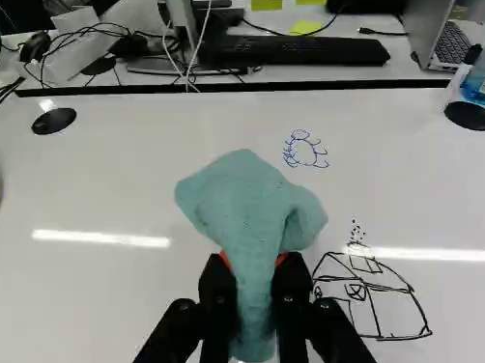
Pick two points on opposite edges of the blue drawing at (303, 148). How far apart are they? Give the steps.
Physical size: about 6.6 cm
Endpoints: (285, 148), (324, 148)
Size in the image = 324 - 285 = 39 px
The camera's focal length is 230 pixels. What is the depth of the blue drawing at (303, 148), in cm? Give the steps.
Depth = focal length * physical size / size in the image = 230 * 6.6 / 39 = 38.9 cm
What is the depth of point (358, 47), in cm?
53.2
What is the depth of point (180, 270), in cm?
28.7
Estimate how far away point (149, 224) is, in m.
0.327
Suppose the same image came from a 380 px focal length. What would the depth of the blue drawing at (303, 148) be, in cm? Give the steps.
Depth = focal length * physical size / size in the image = 380 * 6.6 / 39 = 64.3 cm
